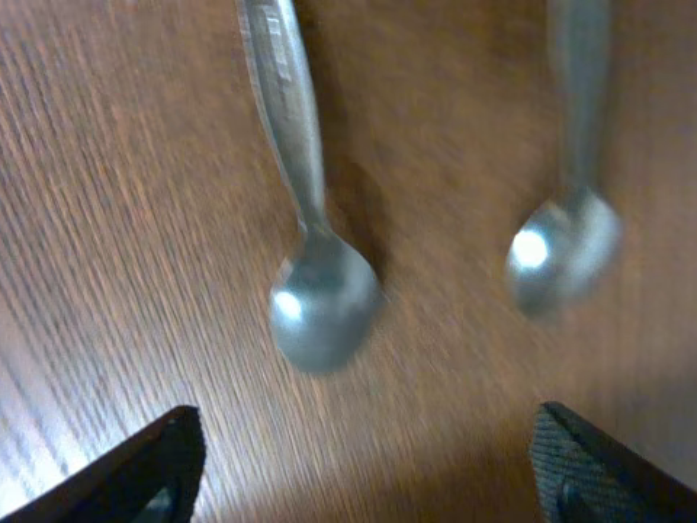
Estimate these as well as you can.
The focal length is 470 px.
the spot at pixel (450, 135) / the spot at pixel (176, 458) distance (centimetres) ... 9.8
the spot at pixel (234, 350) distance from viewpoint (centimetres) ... 13.3
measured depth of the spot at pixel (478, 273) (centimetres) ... 13.5
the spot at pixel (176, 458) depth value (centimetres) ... 8.6
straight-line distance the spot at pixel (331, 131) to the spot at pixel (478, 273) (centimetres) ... 5.8
